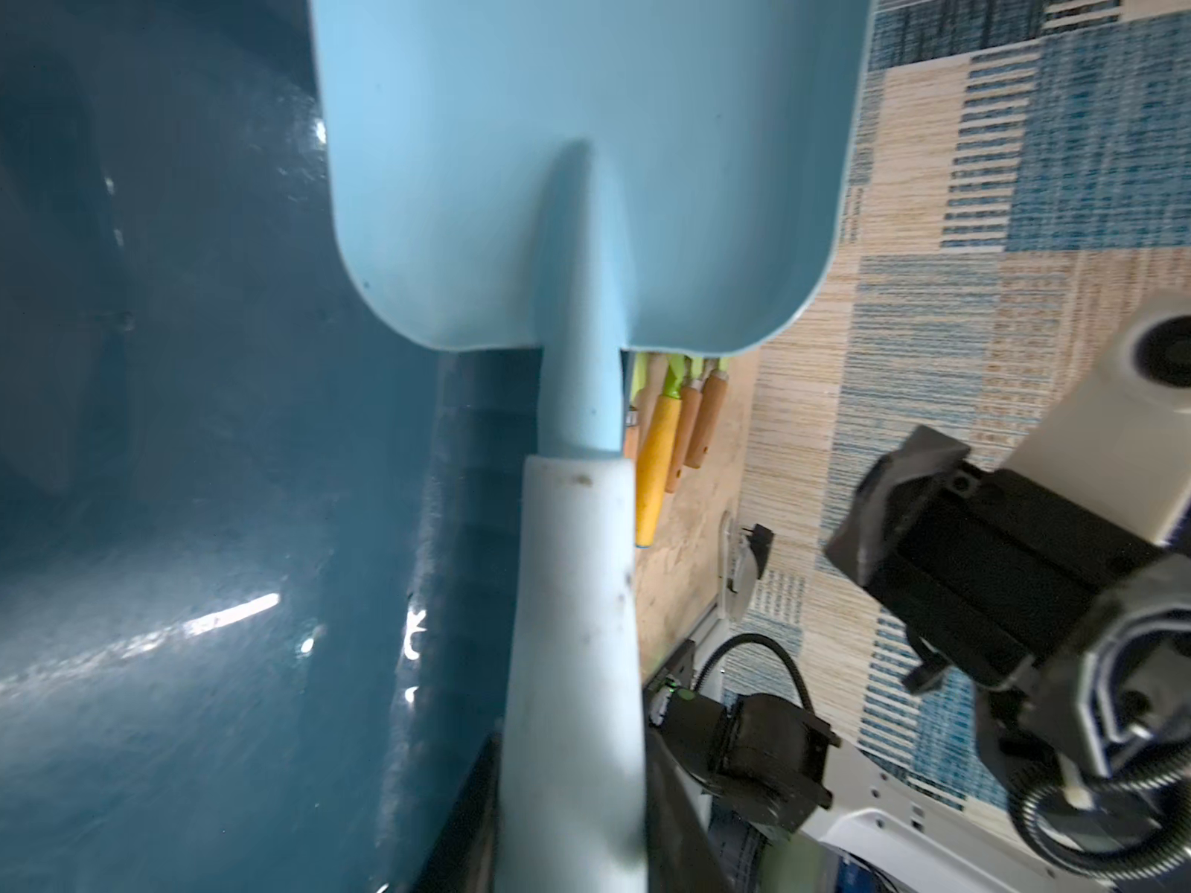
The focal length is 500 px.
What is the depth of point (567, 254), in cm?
7.3
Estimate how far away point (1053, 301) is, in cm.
52.9
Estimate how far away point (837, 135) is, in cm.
7.0
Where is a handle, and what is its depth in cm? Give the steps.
Location: (573, 727)
Edge pixels: (510, 674), (639, 674)
Span in pixels = 639 - 510 = 129 px
Actual span ≈ 1.8 cm
Depth = focal length * actual span / span in pixels = 500 * 1.8 / 129 = 7.0 cm
